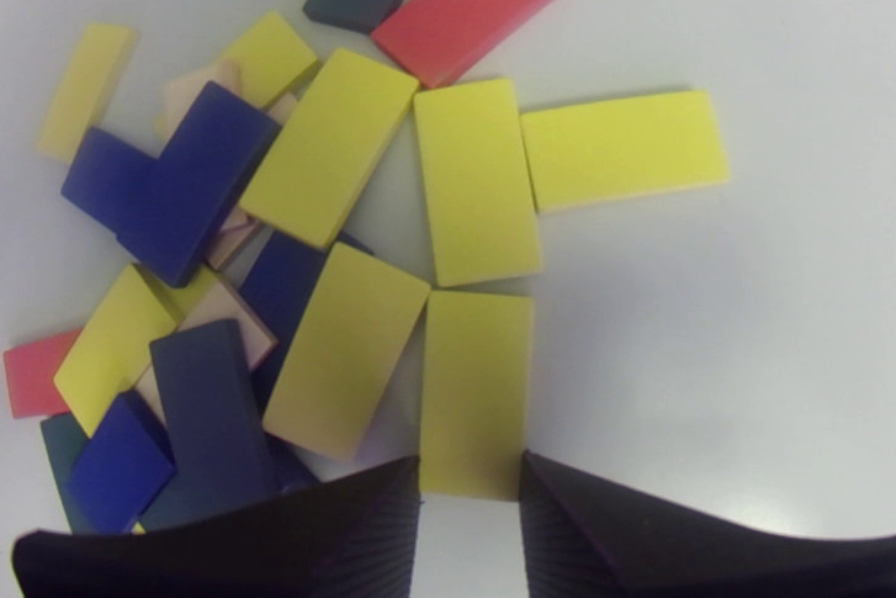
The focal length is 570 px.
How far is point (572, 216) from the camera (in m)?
0.114
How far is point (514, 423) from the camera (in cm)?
12.0
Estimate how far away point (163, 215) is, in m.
0.107
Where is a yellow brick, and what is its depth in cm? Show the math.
Position in the image: (369, 297)
Edge pixels: (296, 334), (390, 375)
Size in pixels = sqrt((390 - 296)^2 + (375 - 334)^2) = 103 px
Actual size: about 2.1 cm
Distance from the camera = focal length * actual size / size in pixels = 570 * 2.1 / 103 = 11.6 cm
